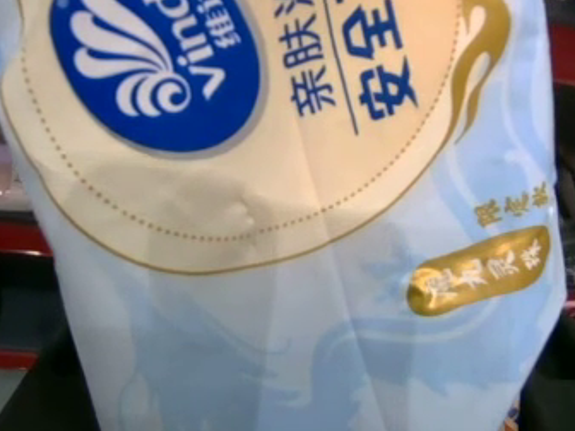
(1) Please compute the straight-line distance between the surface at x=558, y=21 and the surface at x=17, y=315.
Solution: 94.2 cm
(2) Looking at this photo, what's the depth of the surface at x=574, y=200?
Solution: 86.3 cm
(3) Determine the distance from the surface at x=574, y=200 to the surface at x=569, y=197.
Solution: 0.9 cm
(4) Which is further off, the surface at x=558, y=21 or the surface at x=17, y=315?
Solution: the surface at x=17, y=315
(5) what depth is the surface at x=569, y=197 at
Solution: 86.4 cm
